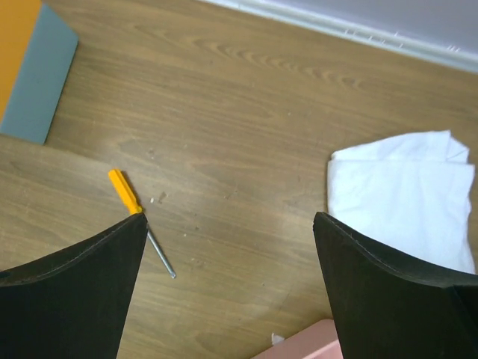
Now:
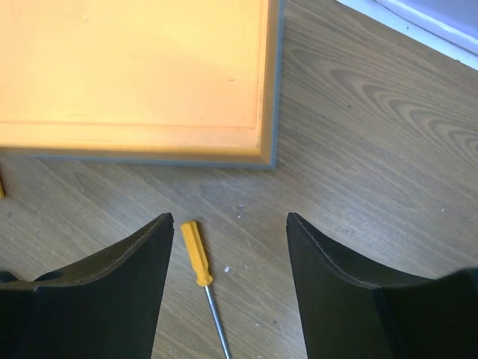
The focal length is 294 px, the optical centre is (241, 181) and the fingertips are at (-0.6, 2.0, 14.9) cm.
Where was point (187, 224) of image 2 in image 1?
[112, 171]
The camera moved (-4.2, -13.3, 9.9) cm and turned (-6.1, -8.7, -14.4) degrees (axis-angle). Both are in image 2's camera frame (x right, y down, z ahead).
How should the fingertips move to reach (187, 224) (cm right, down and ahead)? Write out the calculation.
Match in image 1: (112, 171)
Lens distortion: small
Without the rotation = (112, 171) rotated by (6.1, 8.7, 14.4) degrees = (170, 116)
Shift in y = 116 - 224 = -108 px
Pixels from centre = 116 - 181 = -65 px
Depth = (focal length * move down - pixels from centre * move ahead) / shift = (294 * (-13.3) - (-65) * 9.9) / (-108) = (-3910.2 - (-643.5)) / (-108) = -3266.7 / (-108) = 30.2 cm
Right of the camera = (x - centre x) * depth / focal length = (187 - 241) * 30.2 / 294 = -5.5 cm
Down from the camera = (y - centre y) * depth / focal length = (224 - 181) * 30.2 / 294 = 4.4 cm
Offset = (right, down, depth) - fingertips = (-5.5, 4.4, 30.2) - (-0.6, 2.0, 14.9) = (-4.9, 2.4, 15.3) cm
Would closing now pinch that exact spot? no
